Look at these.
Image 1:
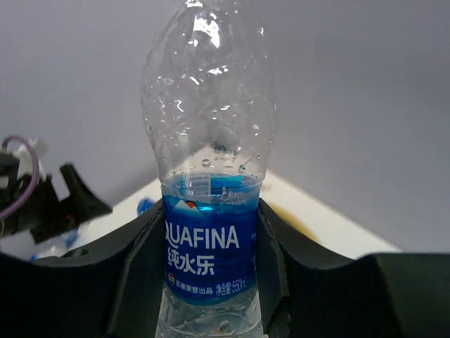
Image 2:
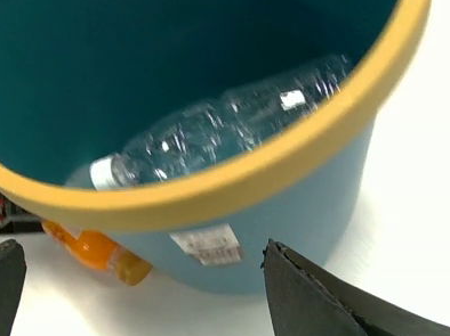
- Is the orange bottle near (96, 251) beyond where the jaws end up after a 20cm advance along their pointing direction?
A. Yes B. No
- B. No
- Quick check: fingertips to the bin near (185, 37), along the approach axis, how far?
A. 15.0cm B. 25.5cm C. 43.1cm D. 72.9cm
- B. 25.5cm
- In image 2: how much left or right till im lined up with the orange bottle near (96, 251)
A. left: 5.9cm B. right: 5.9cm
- A. left: 5.9cm
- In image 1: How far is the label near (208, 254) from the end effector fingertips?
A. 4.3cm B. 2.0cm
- A. 4.3cm
